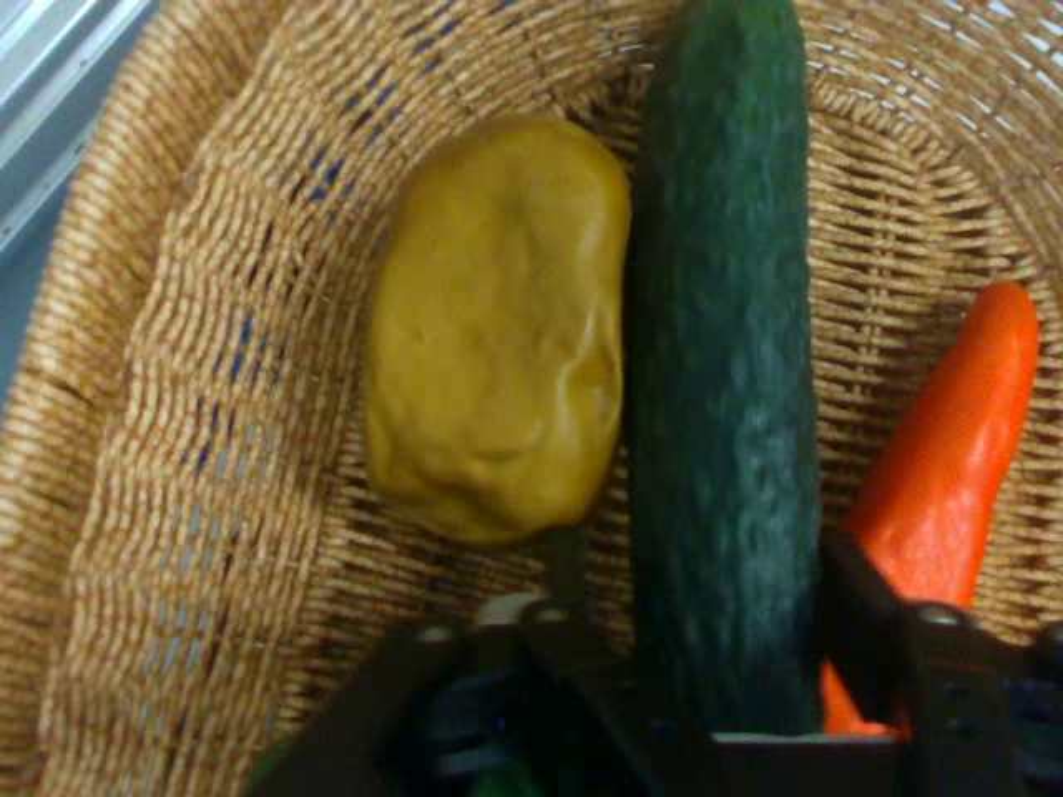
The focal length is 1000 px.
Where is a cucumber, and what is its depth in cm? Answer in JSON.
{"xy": [723, 381], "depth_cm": 18.8}
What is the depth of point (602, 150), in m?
0.210
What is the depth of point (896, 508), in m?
0.215
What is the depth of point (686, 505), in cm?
18.3
